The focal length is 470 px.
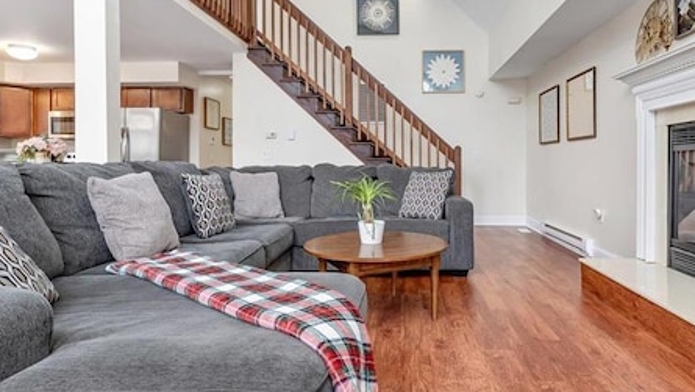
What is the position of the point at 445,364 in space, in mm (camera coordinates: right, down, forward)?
(434, 727, 2058)

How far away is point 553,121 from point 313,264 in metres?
3.28

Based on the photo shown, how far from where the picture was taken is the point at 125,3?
4.01 metres

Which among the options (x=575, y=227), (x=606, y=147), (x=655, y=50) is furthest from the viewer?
(x=575, y=227)

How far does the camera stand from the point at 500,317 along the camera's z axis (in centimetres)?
263

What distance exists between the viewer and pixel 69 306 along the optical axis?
1639 mm

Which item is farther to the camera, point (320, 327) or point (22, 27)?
point (22, 27)

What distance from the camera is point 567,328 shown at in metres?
2.40

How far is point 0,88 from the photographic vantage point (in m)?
6.59

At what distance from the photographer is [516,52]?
4.75 meters

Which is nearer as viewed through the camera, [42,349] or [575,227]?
[42,349]

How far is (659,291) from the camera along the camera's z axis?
2.30 metres

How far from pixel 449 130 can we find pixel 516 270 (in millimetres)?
3040

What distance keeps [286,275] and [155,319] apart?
52 centimetres

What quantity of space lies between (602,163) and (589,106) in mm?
571

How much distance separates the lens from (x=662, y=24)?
285cm

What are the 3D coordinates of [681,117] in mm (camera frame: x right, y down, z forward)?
(1988, -461, 2569)

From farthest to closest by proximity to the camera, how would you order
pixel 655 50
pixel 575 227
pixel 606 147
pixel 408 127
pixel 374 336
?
pixel 408 127 → pixel 575 227 → pixel 606 147 → pixel 655 50 → pixel 374 336

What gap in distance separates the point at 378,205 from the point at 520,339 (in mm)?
2108

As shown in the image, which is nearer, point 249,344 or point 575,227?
point 249,344

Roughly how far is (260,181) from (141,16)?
1.84 metres

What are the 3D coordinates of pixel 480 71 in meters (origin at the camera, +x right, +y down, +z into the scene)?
(1.84, -1.72, 6.24)

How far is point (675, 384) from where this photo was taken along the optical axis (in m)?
1.74
